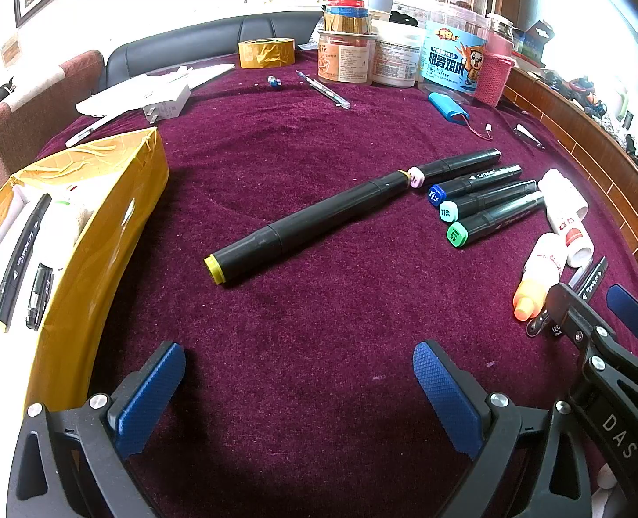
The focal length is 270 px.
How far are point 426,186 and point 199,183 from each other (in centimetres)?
16.6

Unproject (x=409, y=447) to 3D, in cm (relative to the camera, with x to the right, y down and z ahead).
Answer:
(3.9, 7.6, 8.6)

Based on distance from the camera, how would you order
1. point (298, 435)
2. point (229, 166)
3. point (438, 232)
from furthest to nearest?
point (229, 166) → point (438, 232) → point (298, 435)

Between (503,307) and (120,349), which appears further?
(503,307)

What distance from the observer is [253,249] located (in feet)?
0.413

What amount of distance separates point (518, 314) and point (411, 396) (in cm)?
7.9

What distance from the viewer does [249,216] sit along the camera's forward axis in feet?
0.513

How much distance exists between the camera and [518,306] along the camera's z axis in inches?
4.62

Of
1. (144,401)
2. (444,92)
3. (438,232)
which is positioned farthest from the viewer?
(444,92)

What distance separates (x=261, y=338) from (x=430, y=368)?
0.235ft

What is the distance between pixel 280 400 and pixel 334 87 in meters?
0.354

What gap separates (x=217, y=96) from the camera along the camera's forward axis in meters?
0.287

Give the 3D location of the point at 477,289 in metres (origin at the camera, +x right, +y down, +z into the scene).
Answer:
(0.091, 0.017, 0.134)

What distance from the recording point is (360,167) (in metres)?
0.194

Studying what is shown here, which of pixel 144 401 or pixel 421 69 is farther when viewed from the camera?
pixel 421 69

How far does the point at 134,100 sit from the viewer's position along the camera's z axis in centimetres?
29.8

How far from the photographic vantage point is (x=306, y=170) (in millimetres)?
188

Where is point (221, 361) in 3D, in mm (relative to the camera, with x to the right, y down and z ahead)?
(-41, 44, 104)

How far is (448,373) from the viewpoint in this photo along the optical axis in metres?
0.081

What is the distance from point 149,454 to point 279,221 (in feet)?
0.420

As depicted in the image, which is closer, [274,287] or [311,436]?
[311,436]

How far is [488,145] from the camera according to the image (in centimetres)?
25.2

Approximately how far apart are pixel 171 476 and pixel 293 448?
53mm
